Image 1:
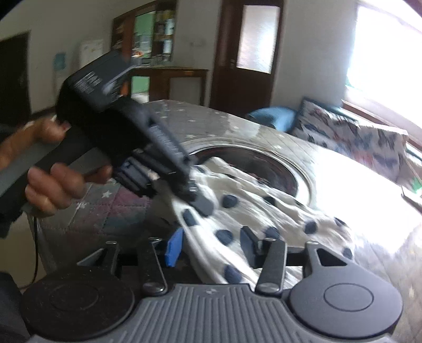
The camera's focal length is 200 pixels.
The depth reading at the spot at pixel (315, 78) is 164.9 cm.
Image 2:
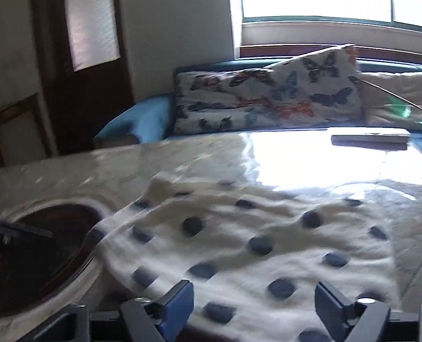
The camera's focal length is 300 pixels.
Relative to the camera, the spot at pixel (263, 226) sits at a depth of 24.7 cm.
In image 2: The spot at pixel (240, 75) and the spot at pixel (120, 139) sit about 83.0 cm from each other.
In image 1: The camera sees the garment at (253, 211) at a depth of 22.8 cm.
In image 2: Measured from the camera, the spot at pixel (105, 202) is 42.4 cm away.
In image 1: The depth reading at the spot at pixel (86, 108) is 13.2 cm.
